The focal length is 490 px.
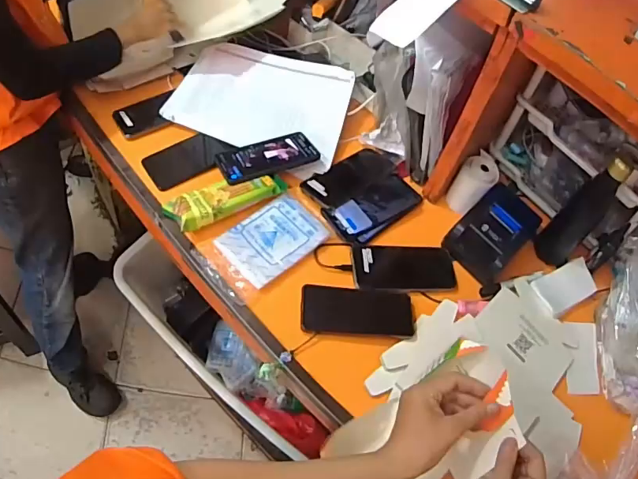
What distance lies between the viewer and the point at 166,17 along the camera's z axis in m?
0.811

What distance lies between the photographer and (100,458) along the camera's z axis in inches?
12.66

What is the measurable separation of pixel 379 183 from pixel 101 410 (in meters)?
1.017

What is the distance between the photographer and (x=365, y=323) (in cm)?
67.0

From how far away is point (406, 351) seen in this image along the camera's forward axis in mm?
663

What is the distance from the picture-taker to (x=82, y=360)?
121.2 centimetres

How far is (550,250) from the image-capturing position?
803 millimetres

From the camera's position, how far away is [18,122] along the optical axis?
0.707 m

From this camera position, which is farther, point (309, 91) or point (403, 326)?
point (309, 91)

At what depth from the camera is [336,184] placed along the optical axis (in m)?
0.818

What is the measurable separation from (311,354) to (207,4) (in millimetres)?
708

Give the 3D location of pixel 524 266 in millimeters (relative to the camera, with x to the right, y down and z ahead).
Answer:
(352, 57, 784)

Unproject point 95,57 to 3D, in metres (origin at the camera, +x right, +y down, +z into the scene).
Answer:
(-0.394, -0.310, 0.745)

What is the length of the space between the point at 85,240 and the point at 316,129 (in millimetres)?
1073

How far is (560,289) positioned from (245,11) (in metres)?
0.801

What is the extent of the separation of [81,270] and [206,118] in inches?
35.21

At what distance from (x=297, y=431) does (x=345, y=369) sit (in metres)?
0.506

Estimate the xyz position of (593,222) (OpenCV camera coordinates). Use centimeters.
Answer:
(46.4, -1.3, 72.8)

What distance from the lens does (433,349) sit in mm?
676
